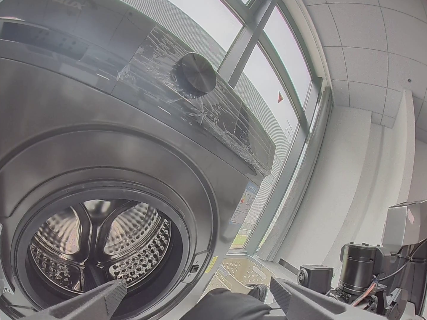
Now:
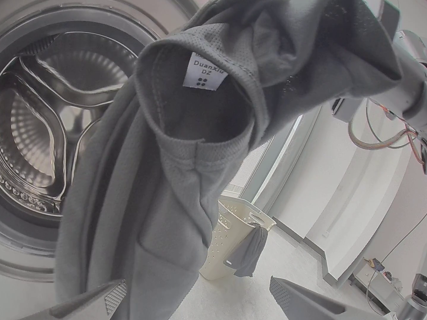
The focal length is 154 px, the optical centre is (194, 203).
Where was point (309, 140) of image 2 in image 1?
[311, 182]
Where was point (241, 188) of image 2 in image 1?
[245, 237]
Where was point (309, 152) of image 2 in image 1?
[312, 194]
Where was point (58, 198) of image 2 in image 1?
[82, 263]
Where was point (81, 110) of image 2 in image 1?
[102, 199]
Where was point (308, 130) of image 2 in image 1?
[310, 173]
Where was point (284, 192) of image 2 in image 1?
[290, 234]
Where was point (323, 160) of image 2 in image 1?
[326, 199]
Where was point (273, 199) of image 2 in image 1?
[279, 243]
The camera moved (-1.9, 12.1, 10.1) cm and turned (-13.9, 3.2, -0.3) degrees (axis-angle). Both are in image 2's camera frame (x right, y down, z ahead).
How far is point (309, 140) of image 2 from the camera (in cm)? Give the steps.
In image 1: (311, 182)
Lens distortion: too large to triangulate
Depth by eye ≈ 171.1 cm
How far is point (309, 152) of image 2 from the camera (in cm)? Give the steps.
In image 1: (312, 194)
Lens distortion: too large to triangulate
Depth by eye ≈ 173.7 cm
